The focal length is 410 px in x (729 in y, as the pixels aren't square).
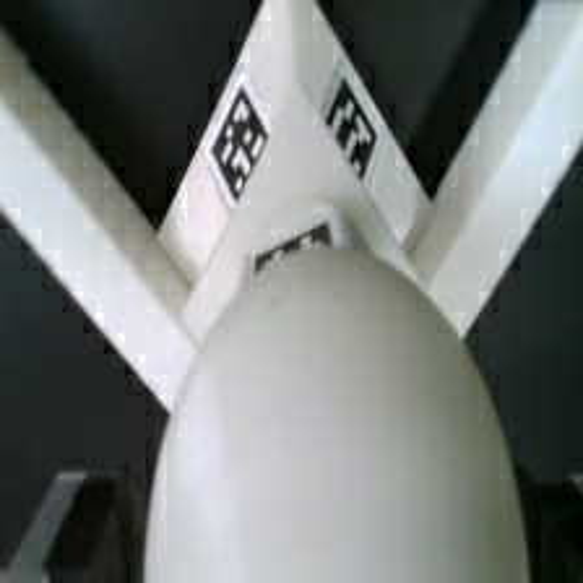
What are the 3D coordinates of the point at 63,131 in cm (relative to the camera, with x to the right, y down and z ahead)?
(-9.2, -3.5, 16.4)

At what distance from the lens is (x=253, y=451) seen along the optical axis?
58 millimetres

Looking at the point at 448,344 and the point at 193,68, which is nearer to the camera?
the point at 448,344

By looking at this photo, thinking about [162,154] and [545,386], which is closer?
[162,154]

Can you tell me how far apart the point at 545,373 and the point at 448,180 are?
8.5 centimetres

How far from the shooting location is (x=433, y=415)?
2.39 inches

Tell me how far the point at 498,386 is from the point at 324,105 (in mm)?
126

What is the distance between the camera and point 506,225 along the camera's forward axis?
16.0 cm

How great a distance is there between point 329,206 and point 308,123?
1.5cm

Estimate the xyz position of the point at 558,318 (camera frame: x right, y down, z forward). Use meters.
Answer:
(0.131, 0.009, 0.205)

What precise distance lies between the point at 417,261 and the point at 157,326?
10.9 cm

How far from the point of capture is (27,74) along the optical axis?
0.162 meters

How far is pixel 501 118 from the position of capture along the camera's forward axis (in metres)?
0.167

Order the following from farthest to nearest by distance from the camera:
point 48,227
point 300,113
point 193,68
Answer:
1. point 193,68
2. point 48,227
3. point 300,113

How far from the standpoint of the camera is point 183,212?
0.175 metres

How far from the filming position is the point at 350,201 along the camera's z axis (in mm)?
123

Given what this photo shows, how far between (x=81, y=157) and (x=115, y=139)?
15 mm

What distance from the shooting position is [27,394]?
19.7 cm

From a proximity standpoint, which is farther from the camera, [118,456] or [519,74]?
[118,456]

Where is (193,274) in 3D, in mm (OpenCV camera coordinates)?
(-44, -3, 179)

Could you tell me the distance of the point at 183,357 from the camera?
0.165 m

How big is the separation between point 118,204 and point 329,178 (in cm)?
9.7

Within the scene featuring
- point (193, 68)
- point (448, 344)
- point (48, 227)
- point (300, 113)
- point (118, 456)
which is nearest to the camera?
point (448, 344)
